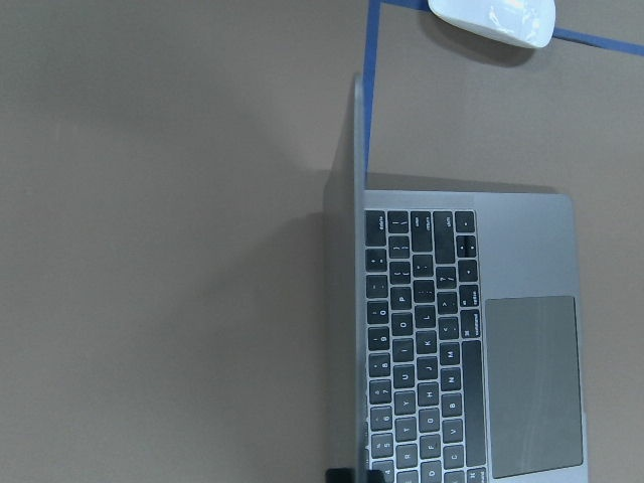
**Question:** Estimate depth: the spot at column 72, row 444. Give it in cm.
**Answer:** Its depth is about 32.1 cm.

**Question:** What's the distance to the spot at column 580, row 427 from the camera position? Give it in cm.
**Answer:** It's about 36.1 cm away.

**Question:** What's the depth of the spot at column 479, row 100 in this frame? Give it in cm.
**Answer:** The spot at column 479, row 100 sits about 39.5 cm away.

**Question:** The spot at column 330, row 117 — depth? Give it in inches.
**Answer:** The spot at column 330, row 117 sits about 14.7 in away.

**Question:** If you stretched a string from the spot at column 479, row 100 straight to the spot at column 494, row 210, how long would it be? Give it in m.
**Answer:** That's roughly 0.102 m.

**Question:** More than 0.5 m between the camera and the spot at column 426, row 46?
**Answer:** no

